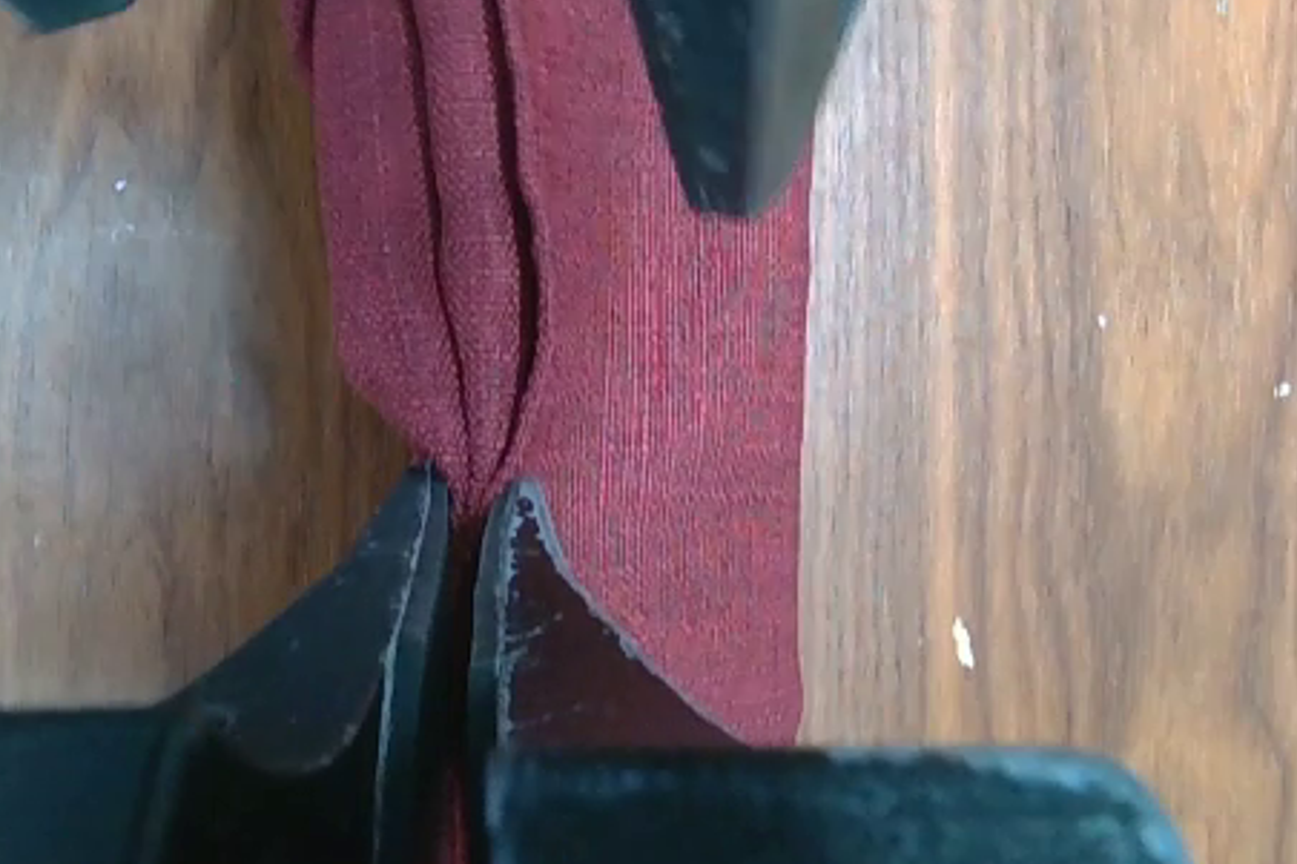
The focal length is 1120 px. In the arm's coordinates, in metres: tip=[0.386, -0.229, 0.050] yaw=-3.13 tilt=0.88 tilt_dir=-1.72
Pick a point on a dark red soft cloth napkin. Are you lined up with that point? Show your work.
Dark red soft cloth napkin: pixel (583, 337)
Where the gripper would land if it went straight down: (441, 475)
Error right in the image ≈ 0.013 m
Error up in the image ≈ 0.022 m
Image right, in the arm's axes = (cos(yaw), sin(yaw)) = (cos(-3.13), sin(-3.13)) = (-1.000, -0.012)
Image up, in the arm's axes = (-sin(yaw), cos(yaw)) = (0.012, -1.000)
Move = error right × image right + error up × image up = 0.013 × (-1.000, -0.012) + 0.022 × (0.012, -1.000) = (-0.013, -0.022) m
Goal = tip + move = (0.386, -0.229) + (-0.013, -0.022) = (0.373, -0.251) m
Length of the move = √((-0.013)² + (-0.022)²) = 0.026 m
Lined up (within 0.02 m)? 0.026 ≥ 0.02, so no
